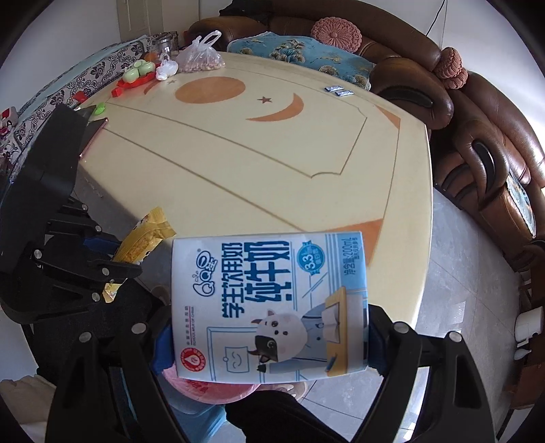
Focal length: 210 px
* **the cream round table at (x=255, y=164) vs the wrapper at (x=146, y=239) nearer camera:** the wrapper
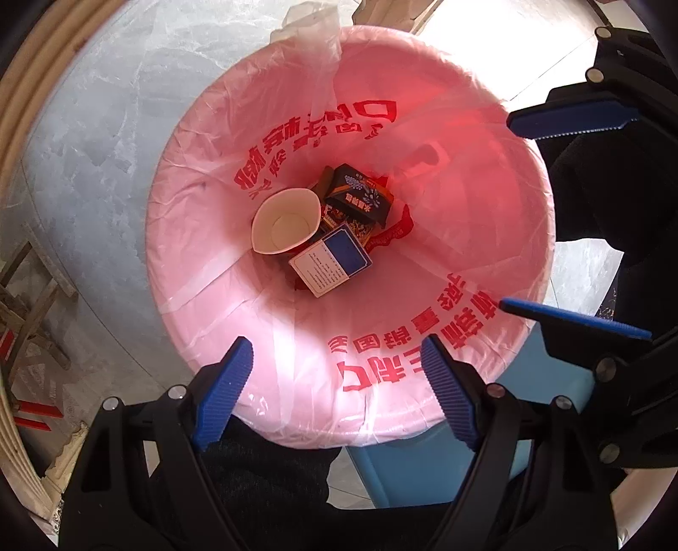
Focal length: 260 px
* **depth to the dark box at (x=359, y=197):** 32 centimeters
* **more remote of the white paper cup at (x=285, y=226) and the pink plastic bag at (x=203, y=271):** the white paper cup
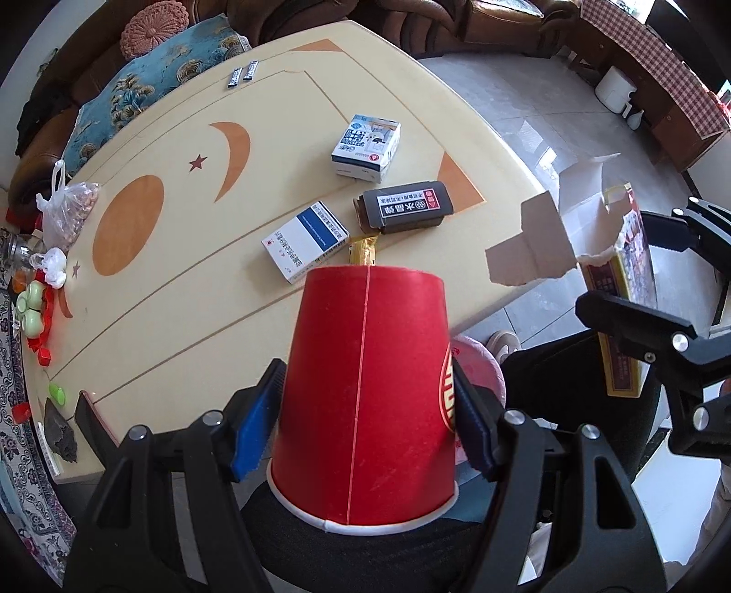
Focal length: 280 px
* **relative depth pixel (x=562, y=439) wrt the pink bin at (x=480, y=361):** -44 centimeters
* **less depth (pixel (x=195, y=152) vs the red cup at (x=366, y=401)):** the red cup at (x=366, y=401)
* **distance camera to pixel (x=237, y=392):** 9 centimeters
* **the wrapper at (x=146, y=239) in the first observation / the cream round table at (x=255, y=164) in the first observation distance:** 23 centimeters
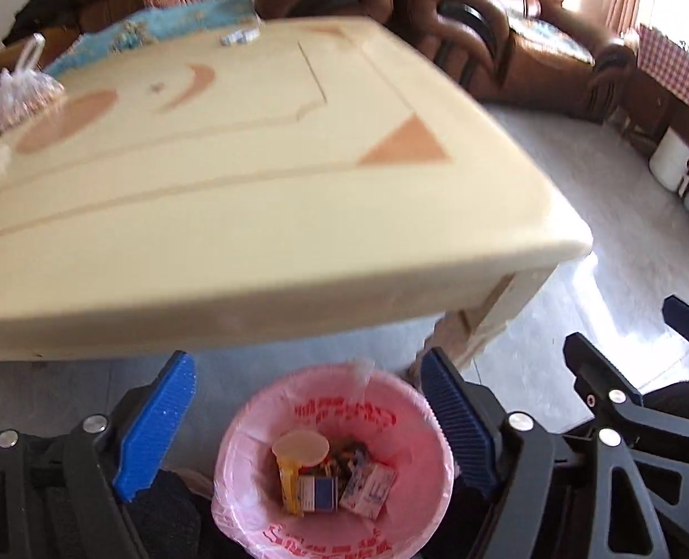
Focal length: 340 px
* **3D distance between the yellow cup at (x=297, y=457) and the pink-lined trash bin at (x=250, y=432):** 13 centimeters
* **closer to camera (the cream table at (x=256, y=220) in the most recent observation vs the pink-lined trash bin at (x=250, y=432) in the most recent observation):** the cream table
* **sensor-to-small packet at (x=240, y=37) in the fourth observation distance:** 56 centimeters
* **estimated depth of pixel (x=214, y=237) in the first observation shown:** 8 centimeters
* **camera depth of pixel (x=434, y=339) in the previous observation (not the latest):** 9 centimeters
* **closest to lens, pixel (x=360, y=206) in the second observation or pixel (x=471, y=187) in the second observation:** pixel (x=471, y=187) in the second observation
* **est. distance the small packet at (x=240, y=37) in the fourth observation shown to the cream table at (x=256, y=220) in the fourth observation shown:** 57 centimeters
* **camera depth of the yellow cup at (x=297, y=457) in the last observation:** 46 centimeters
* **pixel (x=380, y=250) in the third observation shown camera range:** 32 centimeters
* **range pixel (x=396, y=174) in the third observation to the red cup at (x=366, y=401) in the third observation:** 34 centimeters
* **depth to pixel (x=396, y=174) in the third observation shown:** 35 centimeters
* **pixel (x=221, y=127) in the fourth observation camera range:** 34 centimeters
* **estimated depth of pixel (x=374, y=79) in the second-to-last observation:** 40 centimeters
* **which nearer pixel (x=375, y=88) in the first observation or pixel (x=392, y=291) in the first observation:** pixel (x=392, y=291) in the first observation
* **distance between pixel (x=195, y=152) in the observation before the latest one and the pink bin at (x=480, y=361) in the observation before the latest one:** 65 centimeters
